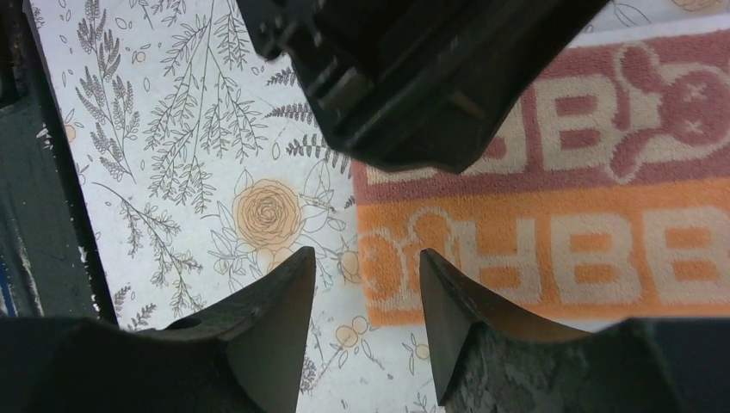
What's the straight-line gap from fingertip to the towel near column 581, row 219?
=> Something like 0.101 m.
